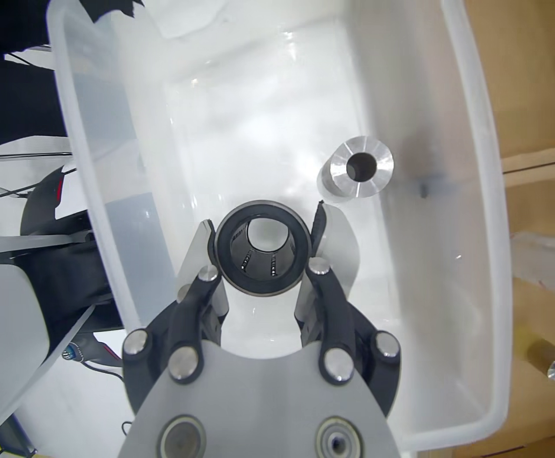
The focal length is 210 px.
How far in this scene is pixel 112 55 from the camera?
140mm

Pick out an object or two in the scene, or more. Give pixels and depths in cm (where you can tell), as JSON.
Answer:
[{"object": "silver metal bushing", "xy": [357, 171], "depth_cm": 13.4}, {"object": "black cylindrical bearing", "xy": [263, 253]}]

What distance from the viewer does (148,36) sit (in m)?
0.140

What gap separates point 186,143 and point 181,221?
0.249 ft

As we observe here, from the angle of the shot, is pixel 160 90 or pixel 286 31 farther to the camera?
pixel 160 90

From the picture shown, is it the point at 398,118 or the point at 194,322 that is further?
the point at 398,118

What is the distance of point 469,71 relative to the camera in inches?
2.94

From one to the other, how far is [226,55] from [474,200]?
8.37 inches

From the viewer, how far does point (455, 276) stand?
10.7 centimetres

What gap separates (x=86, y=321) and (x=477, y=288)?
766 millimetres

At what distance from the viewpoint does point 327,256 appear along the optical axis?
9.2 cm

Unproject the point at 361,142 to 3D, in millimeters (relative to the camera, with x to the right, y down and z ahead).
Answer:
(57, -49, 127)

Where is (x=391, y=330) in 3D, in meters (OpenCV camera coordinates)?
(0.113, 0.101, 0.184)

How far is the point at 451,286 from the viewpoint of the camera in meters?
0.113

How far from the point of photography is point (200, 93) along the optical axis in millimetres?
187

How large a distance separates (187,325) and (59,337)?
0.490 meters

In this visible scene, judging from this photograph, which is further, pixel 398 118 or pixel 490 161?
pixel 398 118

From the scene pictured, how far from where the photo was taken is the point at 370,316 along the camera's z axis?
0.189 metres
